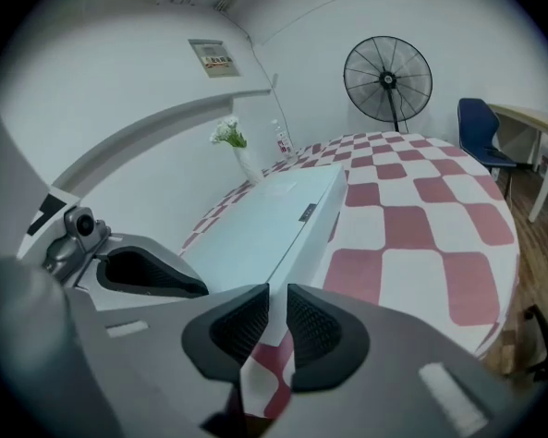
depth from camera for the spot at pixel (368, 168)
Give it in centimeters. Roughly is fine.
30 centimeters

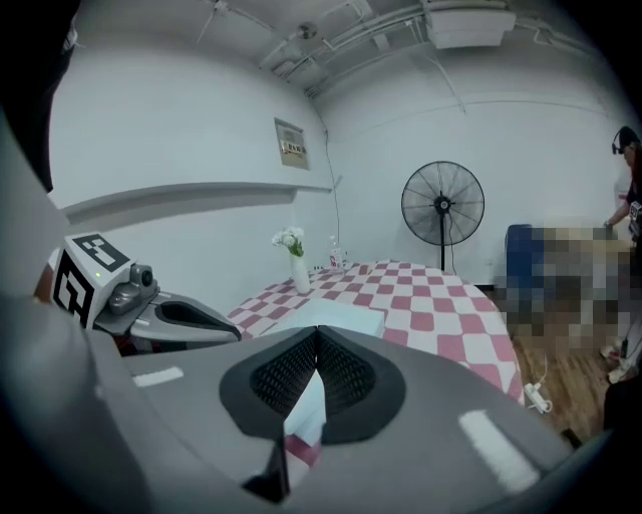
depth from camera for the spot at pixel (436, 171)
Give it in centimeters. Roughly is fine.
105 centimeters

